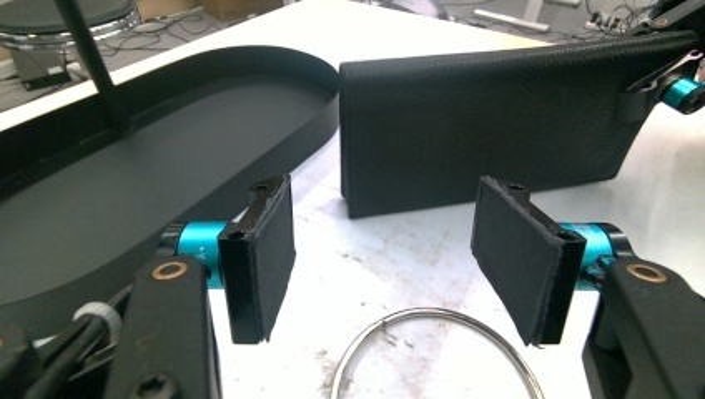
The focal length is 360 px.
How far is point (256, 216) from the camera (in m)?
0.08
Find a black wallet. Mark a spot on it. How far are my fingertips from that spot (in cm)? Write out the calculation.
Where the fingertips would meet: pixel (383, 223), depth ≈ 11.4 cm
Black wallet: pixel (527, 115), depth ≈ 20.0 cm
Forward = object depth - fingertip depth = 20.0 - 11.4 = 8.6 cm
Right of the fingertips ≈ 8.8 cm
Down from the fingertips ≈ -5.4 cm
Straight-line distance = √(forward² + right² + down²) = √(8.6² + 8.8² + (-5.4)²) = 13.4 cm
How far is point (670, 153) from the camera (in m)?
0.28
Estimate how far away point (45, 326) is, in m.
0.16
